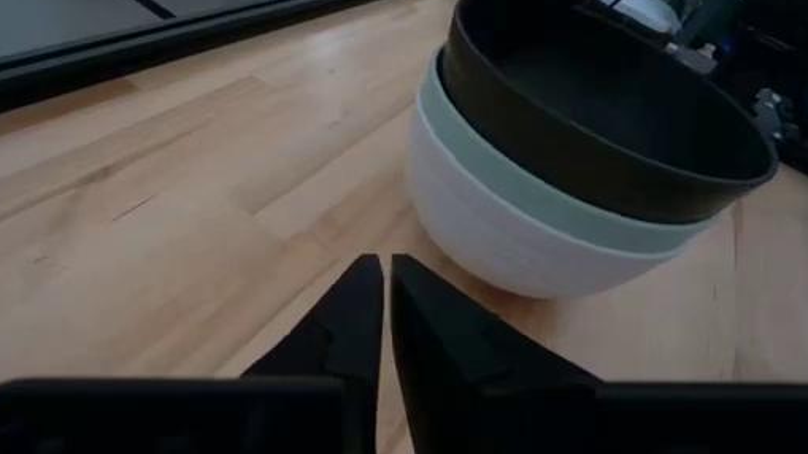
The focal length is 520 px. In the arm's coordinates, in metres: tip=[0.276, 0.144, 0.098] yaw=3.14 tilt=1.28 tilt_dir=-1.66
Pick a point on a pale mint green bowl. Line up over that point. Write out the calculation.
Pale mint green bowl: pixel (607, 229)
Spot straight below the gripper: below the picture
Offset right in the picture: about 0.099 m
Offset up in the picture: about 0.071 m
Picture right, in the arm's axes = (cos(yaw), sin(yaw)) = (cos(3.14), sin(3.14)) = (-1.000, 0.002)
Picture up, in the arm's axes = (-sin(yaw), cos(yaw)) = (-0.002, -1.000)
Move = offset right * picture right + offset up * picture up = 0.099 * (-1.000, 0.002) + 0.071 * (-0.002, -1.000) = (-0.099, -0.071) m
Goal = tip + move = (0.276, 0.144) + (-0.099, -0.071) = (0.177, 0.073) m
Distance to move = sqrt((-0.099)^2 + (-0.071)^2) = 0.122 m
Lined up before the move (within 0.02 m)? 0.122 >= 0.02, so no
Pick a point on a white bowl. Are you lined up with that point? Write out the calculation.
White bowl: pixel (526, 257)
Spot straight below the gripper: below the picture
Offset right in the picture: about 0.082 m
Offset up in the picture: about 0.078 m
Picture right, in the arm's axes = (cos(yaw), sin(yaw)) = (cos(3.14), sin(3.14)) = (-1.000, 0.002)
Picture up, in the arm's axes = (-sin(yaw), cos(yaw)) = (-0.002, -1.000)
Move = offset right * picture right + offset up * picture up = 0.082 * (-1.000, 0.002) + 0.078 * (-0.002, -1.000) = (-0.082, -0.078) m
Goal = tip + move = (0.276, 0.144) + (-0.082, -0.078) = (0.194, 0.066) m
Distance to move = sqrt((-0.082)^2 + (-0.078)^2) = 0.113 m
Lined up (within 0.02 m)? 0.113 >= 0.02, so no
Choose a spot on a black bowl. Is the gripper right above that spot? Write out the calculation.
Black bowl: pixel (621, 127)
Spot straight below the gripper: below the picture
Offset right in the picture: about 0.155 m
Offset up in the picture: about 0.173 m
Picture right, in the arm's axes = (cos(yaw), sin(yaw)) = (cos(3.14), sin(3.14)) = (-1.000, 0.002)
Picture up, in the arm's axes = (-sin(yaw), cos(yaw)) = (-0.002, -1.000)
Move = offset right * picture right + offset up * picture up = 0.155 * (-1.000, 0.002) + 0.173 * (-0.002, -1.000) = (-0.155, -0.173) m
Goal = tip + move = (0.276, 0.144) + (-0.155, -0.173) = (0.121, -0.029) m
Distance to move = sqrt((-0.155)^2 + (-0.173)^2) = 0.232 m
Lined up (within 0.02 m)? 0.232 >= 0.02, so no
